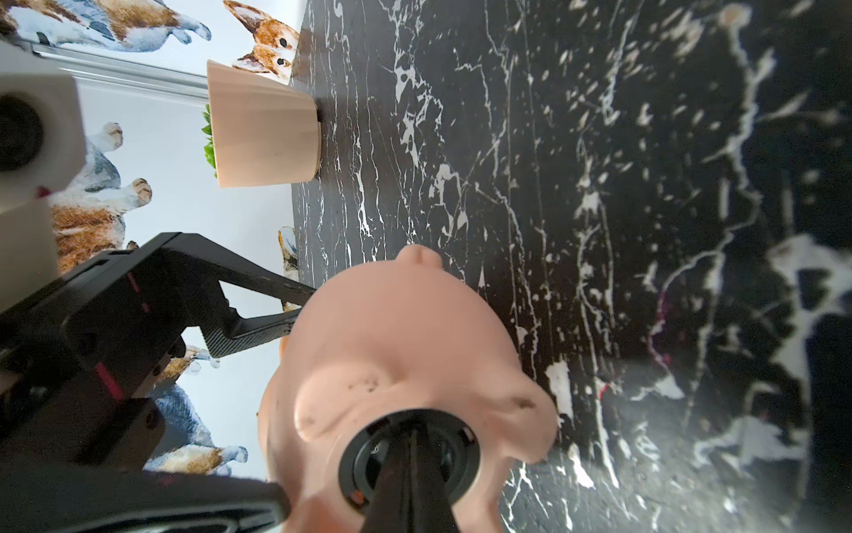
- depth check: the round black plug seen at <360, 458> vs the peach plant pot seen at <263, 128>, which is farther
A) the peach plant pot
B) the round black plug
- A
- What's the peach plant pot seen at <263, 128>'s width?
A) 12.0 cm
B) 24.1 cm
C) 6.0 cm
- A
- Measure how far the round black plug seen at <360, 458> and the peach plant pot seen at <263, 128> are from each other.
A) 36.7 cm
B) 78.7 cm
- A
